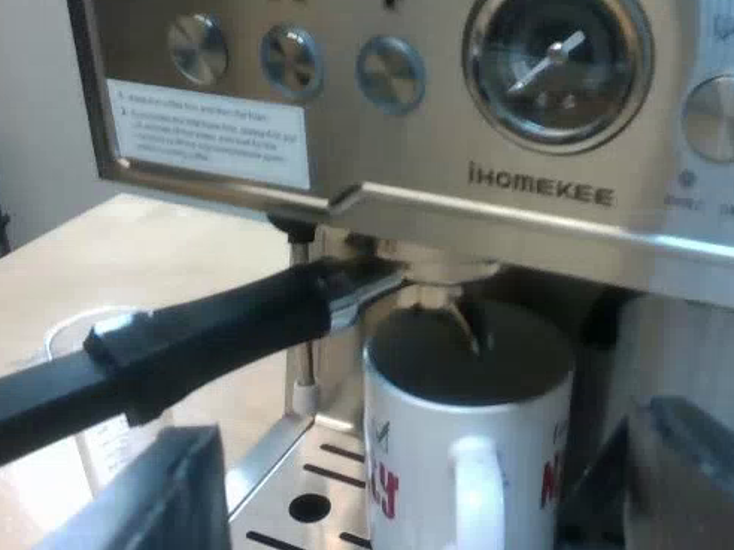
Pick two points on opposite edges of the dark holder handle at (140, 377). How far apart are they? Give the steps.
True size: about 3.1 cm
Edges: (120, 317), (154, 416)
Size in pixels = sqrt((154 - 120)^2 + (416 - 317)^2) = 105 px
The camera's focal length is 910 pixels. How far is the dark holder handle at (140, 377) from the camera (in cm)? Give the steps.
Distance = focal length * true size / size in pixels = 910 * 3.1 / 105 = 26.9 cm
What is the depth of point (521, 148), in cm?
23.5
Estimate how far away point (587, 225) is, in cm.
23.6
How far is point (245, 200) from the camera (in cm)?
28.0
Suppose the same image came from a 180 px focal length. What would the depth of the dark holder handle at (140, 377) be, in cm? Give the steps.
Distance = focal length * true size / size in pixels = 180 * 3.1 / 105 = 5.3 cm
